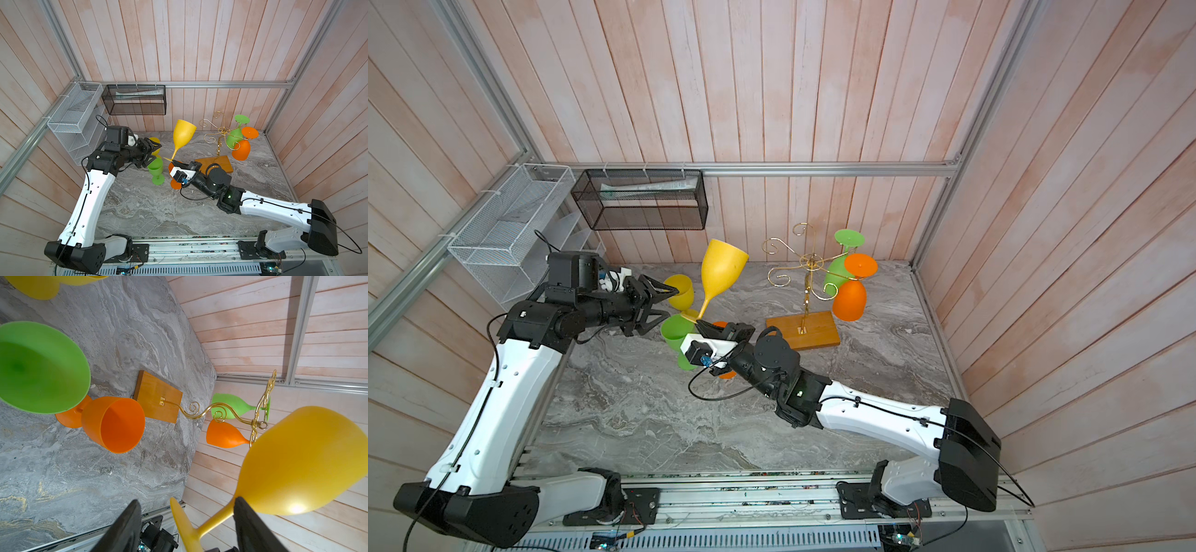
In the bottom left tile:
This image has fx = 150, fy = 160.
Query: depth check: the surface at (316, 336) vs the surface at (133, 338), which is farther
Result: the surface at (316, 336)
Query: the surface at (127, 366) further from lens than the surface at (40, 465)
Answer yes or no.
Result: yes
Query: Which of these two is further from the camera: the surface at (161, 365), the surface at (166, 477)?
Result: the surface at (166, 477)
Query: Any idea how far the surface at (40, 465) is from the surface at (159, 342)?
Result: approx. 41.7 cm
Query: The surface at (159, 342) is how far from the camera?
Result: approx. 50.2 cm
